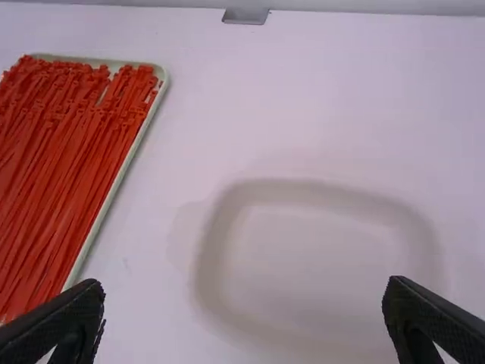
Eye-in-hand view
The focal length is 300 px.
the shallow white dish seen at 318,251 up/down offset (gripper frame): 9 cm down
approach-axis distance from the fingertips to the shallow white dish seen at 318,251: 14 cm
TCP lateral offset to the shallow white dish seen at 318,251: 7 cm right
